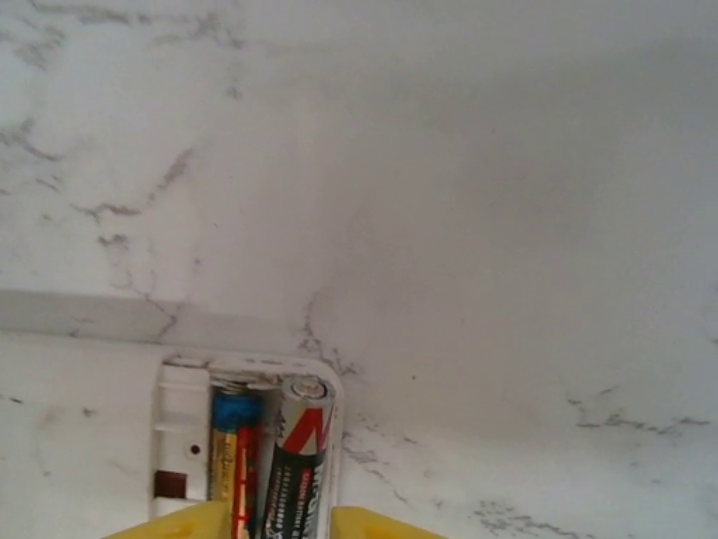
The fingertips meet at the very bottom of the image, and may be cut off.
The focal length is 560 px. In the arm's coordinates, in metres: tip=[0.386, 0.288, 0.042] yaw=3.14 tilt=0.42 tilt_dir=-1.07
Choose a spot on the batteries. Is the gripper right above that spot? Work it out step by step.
Batteries: pixel (272, 490)
Spot straight below the gripper: (297, 499)
Offset right in the picture ≈ -0.005 m
Offset up in the picture ≈ 0.001 m
Picture right, in the arm's axes = (cos(yaw), sin(yaw)) = (cos(3.14), sin(3.14)) = (-1.000, 0.002)
Picture up, in the arm's axes = (-sin(yaw), cos(yaw)) = (-0.002, -1.000)
Move = offset right × picture right + offset up × picture up = -0.005 × (-1.000, 0.002) + 0.001 × (-0.002, -1.000) = (0.005, -0.001) m
Goal = tip + move = (0.386, 0.288) + (0.005, -0.001) = (0.391, 0.287) m
Distance to move = √(0.005² + (-0.001)²) = 0.005 m
Lined up (within 0.02 m)? 0.005 < 0.02, so yes
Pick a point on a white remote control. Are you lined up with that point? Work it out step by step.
White remote control: pixel (11, 455)
Spot straight below the gripper: (297, 499)
Offset right in the picture ≈ -0.060 m
Offset up in the picture ≈ 0.006 m
Picture right, in the arm's axes = (cos(yaw), sin(yaw)) = (cos(3.14), sin(3.14)) = (-1.000, 0.002)
Picture up, in the arm's axes = (-sin(yaw), cos(yaw)) = (-0.002, -1.000)
Move = offset right × picture right + offset up × picture up = -0.060 × (-1.000, 0.002) + 0.006 × (-0.002, -1.000) = (0.060, -0.006) m
Goal = tip + move = (0.386, 0.288) + (0.060, -0.006) = (0.446, 0.282) m
Distance to move = √(0.060² + (-0.006)²) = 0.060 m
Lined up (within 0.02 m)? 0.060 ≥ 0.02, so no
